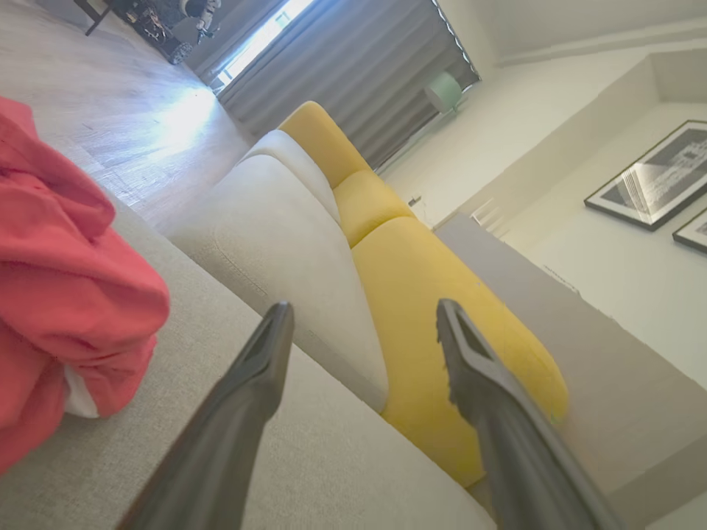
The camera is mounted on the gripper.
From the lens, point 422,321 is about 1.02 metres away.
From the lens, point 124,401 is about 0.22 metres away.
From the lens, point 470,67 is about 3.59 metres away.
From the lens, point 588,20 is about 2.36 metres away.
From the lens, point 675,108 is about 1.84 metres away.
From the lens, point 93,377 is about 0.18 metres away.
As far as I can tell, point 93,344 is 0.16 metres from the camera.
